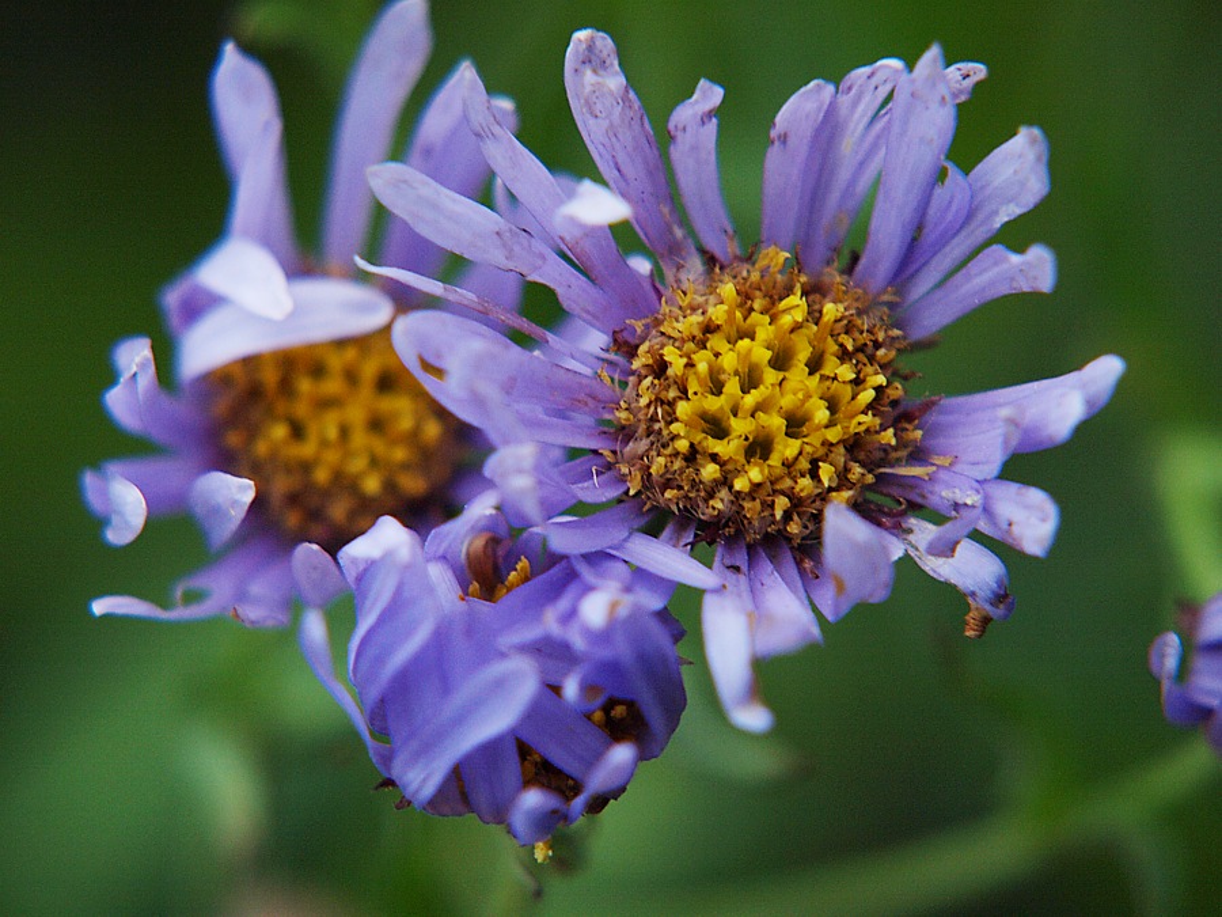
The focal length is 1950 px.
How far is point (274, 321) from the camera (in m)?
0.091
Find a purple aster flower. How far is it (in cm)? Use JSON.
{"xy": [756, 347], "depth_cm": 9.3}
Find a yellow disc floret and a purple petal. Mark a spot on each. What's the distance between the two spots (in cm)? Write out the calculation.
Yellow disc floret: at (762, 400), depth: about 9.3 cm
Purple petal: at (549, 203), depth: about 8.9 cm
Difference across the image: about 1.3 cm
Depth difference = 9.3 - 8.9 = 0.4 cm
Distance = sqrt(difference across the image^2 + depth difference^2) = sqrt(1.3^2 + 0.4^2) = 1.4 cm
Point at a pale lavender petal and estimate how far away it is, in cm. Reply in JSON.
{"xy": [486, 239], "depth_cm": 8.8}
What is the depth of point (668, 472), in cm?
9.1
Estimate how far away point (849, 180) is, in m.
0.092
